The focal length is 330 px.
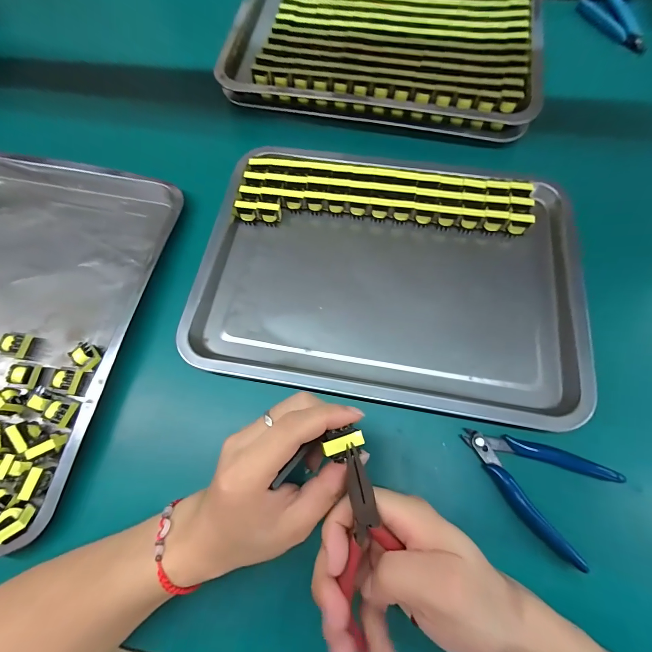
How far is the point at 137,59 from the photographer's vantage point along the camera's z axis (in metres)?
0.779

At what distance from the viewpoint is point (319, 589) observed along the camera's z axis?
19.5 cm

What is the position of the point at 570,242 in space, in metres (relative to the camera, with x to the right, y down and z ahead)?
(0.256, -0.088, 0.343)

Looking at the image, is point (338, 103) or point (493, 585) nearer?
point (493, 585)

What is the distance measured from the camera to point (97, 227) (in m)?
0.387

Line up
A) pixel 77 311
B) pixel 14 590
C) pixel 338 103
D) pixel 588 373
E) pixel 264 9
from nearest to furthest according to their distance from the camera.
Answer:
pixel 14 590 < pixel 588 373 < pixel 77 311 < pixel 338 103 < pixel 264 9

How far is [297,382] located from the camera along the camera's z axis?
0.315m

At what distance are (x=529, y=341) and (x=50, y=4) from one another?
3.205ft

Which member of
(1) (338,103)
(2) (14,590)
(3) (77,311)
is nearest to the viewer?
(2) (14,590)

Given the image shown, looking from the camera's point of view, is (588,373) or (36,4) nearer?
(588,373)

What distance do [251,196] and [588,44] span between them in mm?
554

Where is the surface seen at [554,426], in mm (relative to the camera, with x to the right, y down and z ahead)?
(190, 83, 273)

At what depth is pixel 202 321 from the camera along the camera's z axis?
333mm

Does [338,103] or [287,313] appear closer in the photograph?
[287,313]

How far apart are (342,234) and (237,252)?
4.76 inches

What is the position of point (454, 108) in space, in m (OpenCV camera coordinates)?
(0.153, -0.259, 0.392)

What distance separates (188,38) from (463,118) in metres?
0.797

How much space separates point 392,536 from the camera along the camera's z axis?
20.0 cm

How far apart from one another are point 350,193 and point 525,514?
0.349 meters

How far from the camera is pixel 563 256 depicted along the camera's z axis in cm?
33.7

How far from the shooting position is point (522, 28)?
0.408m

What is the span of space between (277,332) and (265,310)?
0.030m

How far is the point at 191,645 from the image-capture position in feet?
0.785
